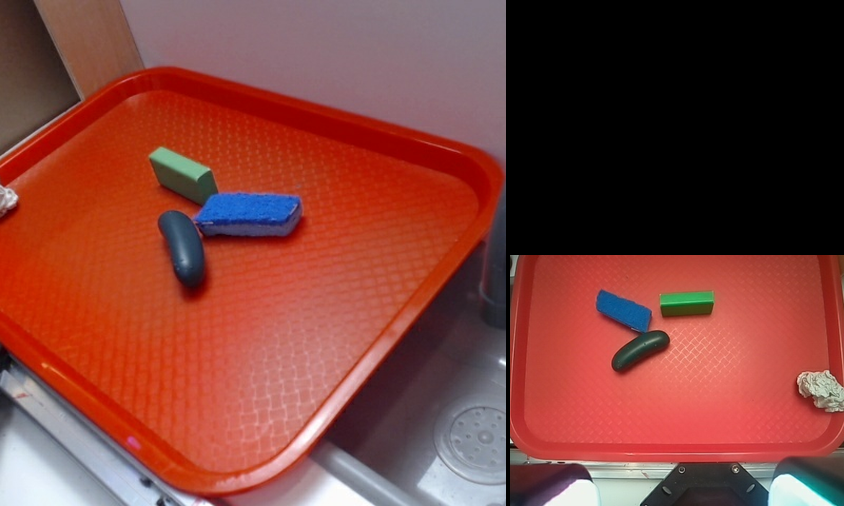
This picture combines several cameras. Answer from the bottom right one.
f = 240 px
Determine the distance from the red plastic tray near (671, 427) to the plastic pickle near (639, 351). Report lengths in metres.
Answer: 0.094 m
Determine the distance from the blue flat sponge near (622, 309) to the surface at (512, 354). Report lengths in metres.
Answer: 0.142 m
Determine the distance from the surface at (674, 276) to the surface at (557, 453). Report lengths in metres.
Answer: 0.254 m
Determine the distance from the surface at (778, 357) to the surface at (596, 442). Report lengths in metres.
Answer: 0.241 m
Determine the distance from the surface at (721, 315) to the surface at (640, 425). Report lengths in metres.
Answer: 0.165 m
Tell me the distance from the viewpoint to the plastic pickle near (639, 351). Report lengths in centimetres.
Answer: 26.5 cm
